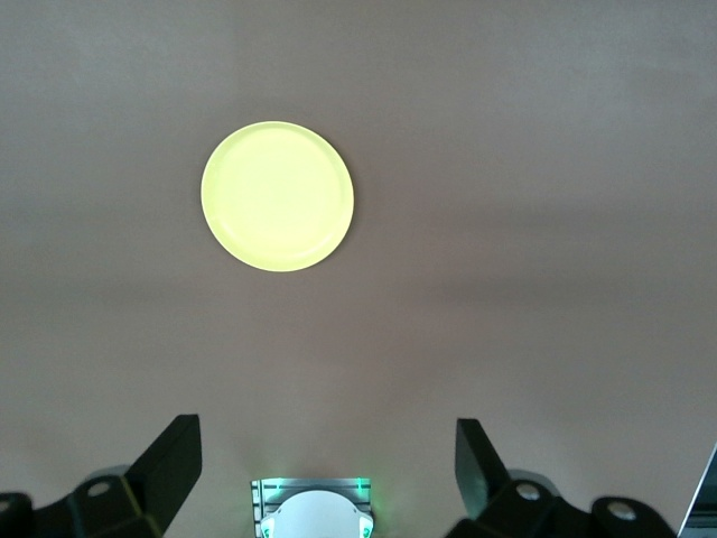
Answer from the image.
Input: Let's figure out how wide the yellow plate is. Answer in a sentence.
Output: The width of the yellow plate is 185 millimetres.
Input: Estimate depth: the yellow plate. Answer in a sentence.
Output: Relative to the camera, the yellow plate sits at a depth of 540 millimetres.
